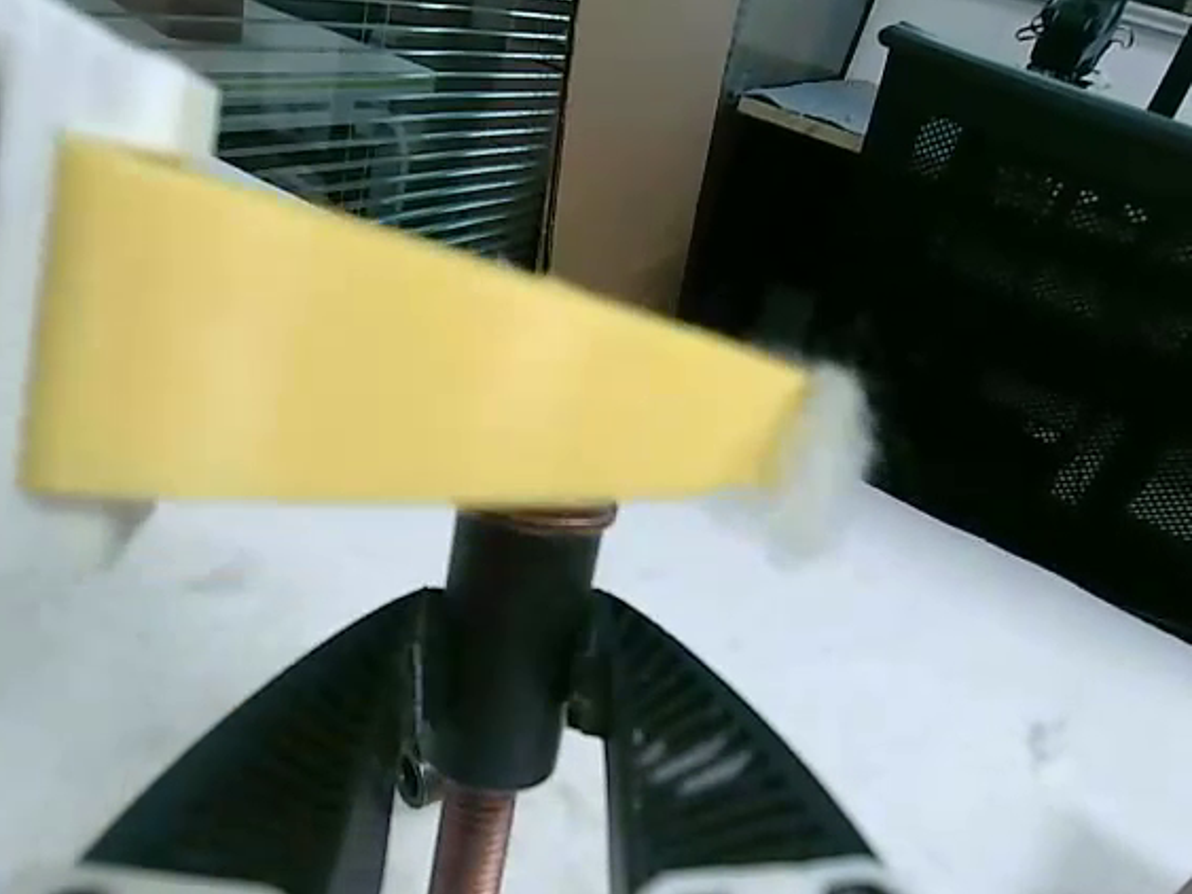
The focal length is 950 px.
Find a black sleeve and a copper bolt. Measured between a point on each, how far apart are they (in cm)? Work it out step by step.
Black sleeve: pixel (504, 676), depth ≈ 12.5 cm
Copper bolt: pixel (468, 886), depth ≈ 13.7 cm
Gap across the image ≈ 3.3 cm
Depth gap = 13.7 - 12.5 = 1.2 cm
Total distance = sqrt(gap across the image^2 + depth gap^2) = sqrt(3.3^2 + 1.2^2) = 3.5 cm
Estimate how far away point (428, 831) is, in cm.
24.4
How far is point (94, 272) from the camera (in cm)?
7.0
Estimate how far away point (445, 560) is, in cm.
33.8
